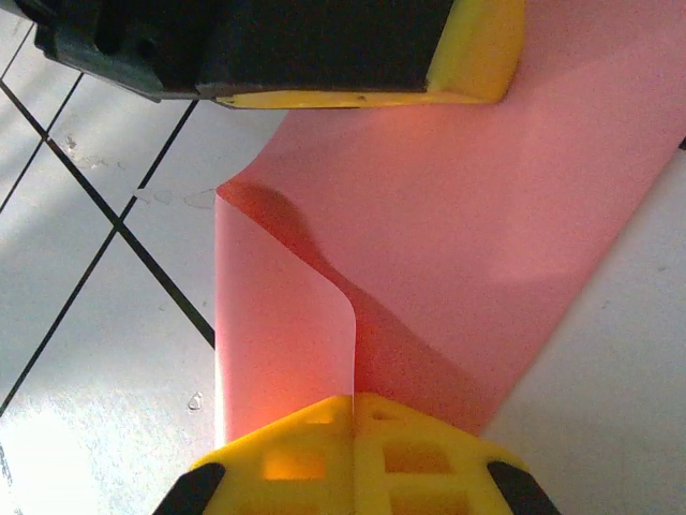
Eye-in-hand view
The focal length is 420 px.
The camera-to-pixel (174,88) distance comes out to 0.067 metres.
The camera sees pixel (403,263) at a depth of 0.102 metres.
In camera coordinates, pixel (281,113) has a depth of 0.136 metres.
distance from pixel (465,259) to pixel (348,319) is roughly 0.031 metres
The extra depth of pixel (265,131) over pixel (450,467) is 0.072 metres.
